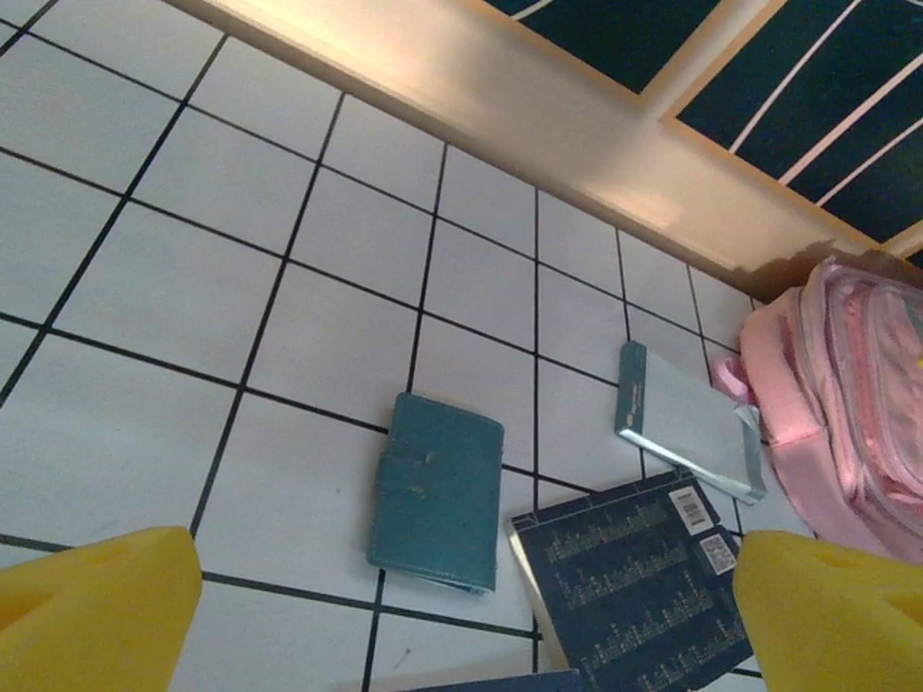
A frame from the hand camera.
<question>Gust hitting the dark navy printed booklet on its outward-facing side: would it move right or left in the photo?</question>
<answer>left</answer>
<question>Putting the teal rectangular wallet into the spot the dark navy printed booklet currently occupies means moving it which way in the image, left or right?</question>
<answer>right</answer>
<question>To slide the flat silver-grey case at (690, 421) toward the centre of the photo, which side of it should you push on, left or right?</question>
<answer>right</answer>
